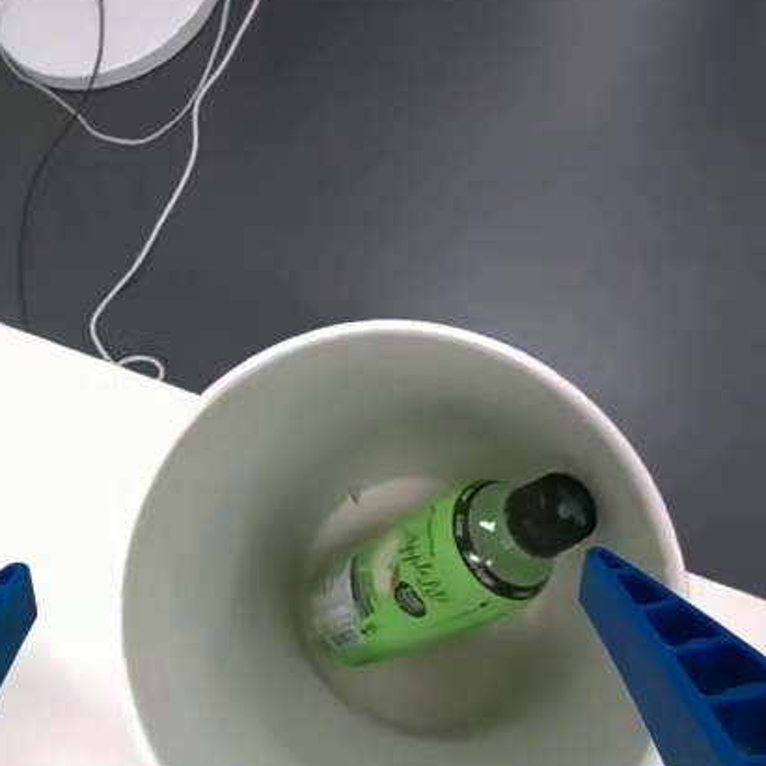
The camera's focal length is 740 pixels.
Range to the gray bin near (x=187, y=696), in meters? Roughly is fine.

0.30 meters

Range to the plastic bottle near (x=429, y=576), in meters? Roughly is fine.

0.33 meters

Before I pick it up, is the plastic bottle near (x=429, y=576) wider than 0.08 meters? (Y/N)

N

